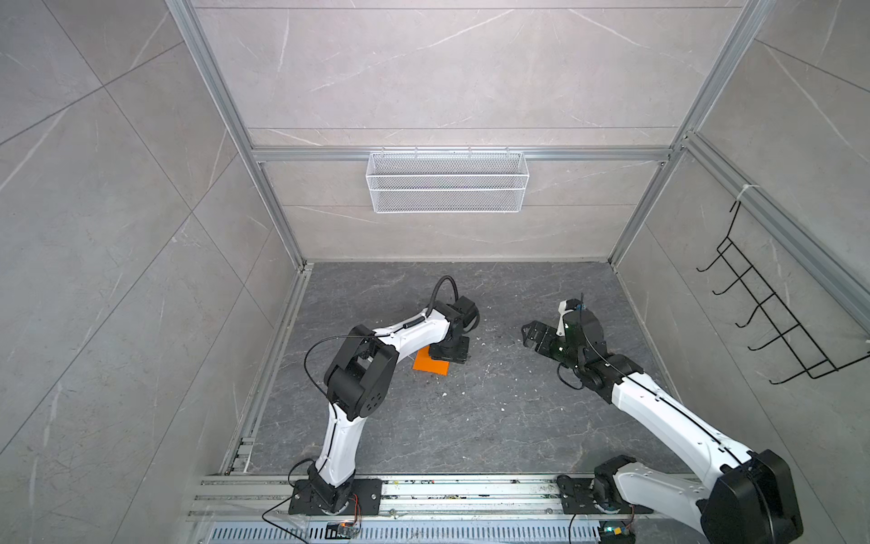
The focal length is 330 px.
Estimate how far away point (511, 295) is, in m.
1.136
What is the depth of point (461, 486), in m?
0.777
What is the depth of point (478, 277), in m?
1.192
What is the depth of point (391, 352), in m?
0.529
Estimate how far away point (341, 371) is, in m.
0.547
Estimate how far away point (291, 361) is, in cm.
97.4
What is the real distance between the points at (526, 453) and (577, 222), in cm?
76.6
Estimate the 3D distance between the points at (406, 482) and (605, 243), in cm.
103.6
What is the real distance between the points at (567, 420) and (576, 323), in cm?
36.9
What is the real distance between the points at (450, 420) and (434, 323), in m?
0.343
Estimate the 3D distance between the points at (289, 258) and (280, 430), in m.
0.630
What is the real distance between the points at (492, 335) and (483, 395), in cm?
19.5
